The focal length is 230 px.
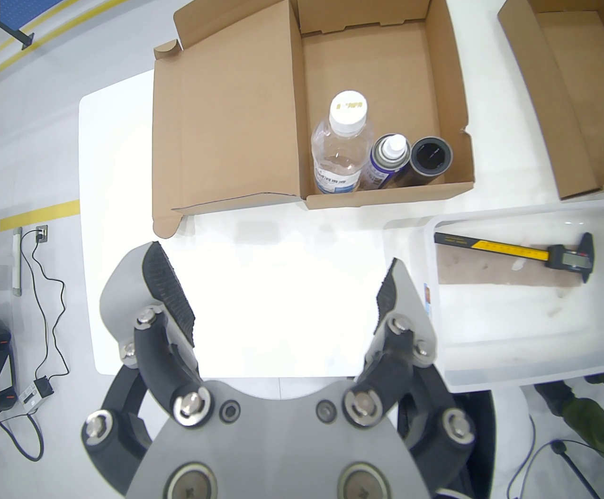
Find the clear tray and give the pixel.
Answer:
(496,321)

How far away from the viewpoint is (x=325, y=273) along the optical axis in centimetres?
36.7

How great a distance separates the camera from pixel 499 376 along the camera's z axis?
1.088ft

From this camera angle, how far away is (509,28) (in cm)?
31.0

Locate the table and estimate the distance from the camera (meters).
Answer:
(265, 307), 0.376 meters

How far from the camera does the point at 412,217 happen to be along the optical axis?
35.4 centimetres

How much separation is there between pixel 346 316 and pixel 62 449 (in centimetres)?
229.2

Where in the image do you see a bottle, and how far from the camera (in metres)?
[340,150], 0.225 metres

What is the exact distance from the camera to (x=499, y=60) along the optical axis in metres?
0.34

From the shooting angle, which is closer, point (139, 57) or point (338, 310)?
point (338, 310)

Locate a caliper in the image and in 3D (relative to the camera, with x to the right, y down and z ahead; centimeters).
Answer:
(519,251), at (31.0, 0.3, 32.4)

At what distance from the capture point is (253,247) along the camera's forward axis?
1.249 ft

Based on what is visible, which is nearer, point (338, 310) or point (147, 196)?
point (338, 310)

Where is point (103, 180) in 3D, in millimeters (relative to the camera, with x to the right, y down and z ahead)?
(-403, -141, 419)

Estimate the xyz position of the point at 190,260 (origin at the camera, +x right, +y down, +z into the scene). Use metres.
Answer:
(-0.201, 0.019, 0.394)

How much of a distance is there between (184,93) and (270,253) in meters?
0.32

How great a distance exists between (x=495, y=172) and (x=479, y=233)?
94mm

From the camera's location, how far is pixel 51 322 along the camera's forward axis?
1.25 meters

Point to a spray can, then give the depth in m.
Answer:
[389, 161], 0.261 m

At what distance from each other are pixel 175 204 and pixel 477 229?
47.8cm

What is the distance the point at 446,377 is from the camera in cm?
34.1

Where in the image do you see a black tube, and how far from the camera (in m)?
(431, 157), 0.295 m
